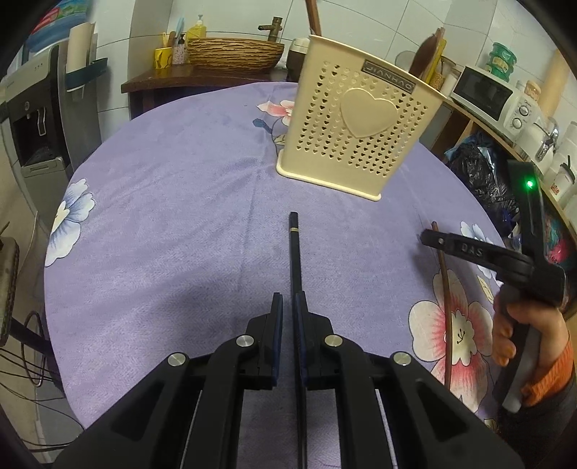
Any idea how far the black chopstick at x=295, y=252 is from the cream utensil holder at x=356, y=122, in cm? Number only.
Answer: 13.4
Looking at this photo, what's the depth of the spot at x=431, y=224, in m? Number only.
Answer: 0.262
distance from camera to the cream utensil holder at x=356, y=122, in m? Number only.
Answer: 0.179
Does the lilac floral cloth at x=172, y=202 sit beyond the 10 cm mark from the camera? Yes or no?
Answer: yes
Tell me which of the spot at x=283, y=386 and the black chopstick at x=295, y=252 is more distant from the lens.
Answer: black chopstick at x=295, y=252
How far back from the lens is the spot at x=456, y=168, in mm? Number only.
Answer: 626
